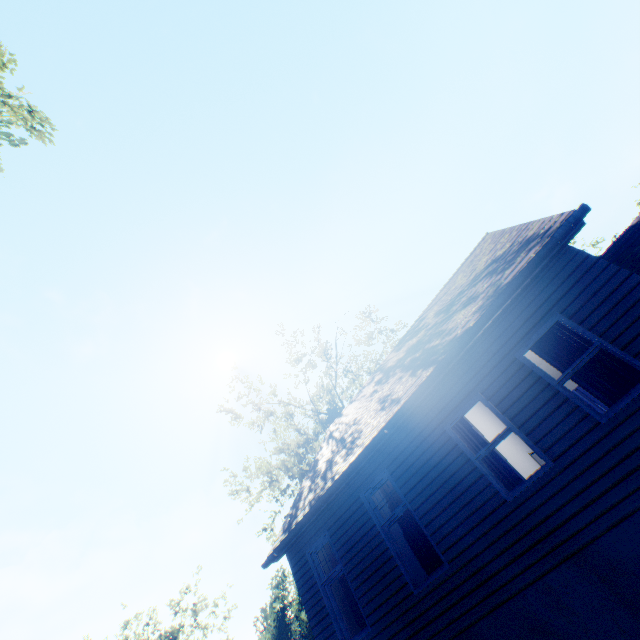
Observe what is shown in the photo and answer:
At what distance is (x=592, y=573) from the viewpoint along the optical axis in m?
4.67

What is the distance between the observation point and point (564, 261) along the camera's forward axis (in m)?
5.79

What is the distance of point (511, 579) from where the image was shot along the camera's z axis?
5.32 m

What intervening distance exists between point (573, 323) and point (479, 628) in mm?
5463

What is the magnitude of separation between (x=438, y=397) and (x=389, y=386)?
2.80 m

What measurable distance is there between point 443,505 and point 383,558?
197 cm

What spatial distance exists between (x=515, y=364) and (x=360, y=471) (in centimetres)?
437

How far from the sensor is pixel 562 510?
16.6ft

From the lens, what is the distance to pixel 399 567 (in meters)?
6.68

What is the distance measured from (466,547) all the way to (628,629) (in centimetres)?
215

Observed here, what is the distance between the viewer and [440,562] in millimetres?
6504

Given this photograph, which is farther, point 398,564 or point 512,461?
point 512,461

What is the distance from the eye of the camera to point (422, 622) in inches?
242

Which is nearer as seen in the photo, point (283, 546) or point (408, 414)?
point (408, 414)

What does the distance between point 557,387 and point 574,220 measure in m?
2.86

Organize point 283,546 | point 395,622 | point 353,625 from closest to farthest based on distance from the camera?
point 395,622 < point 353,625 < point 283,546

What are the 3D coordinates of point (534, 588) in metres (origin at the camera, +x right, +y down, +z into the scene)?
(3.41, 4.27, 5.09)

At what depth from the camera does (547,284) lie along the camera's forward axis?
5898 mm

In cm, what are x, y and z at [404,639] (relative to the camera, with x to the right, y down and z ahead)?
(166, 629, 630)

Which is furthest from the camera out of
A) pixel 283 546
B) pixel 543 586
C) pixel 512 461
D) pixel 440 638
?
pixel 512 461

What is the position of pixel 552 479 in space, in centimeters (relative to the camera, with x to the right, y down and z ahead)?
(380, 261, 523)

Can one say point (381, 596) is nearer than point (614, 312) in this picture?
No

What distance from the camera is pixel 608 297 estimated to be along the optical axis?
523cm
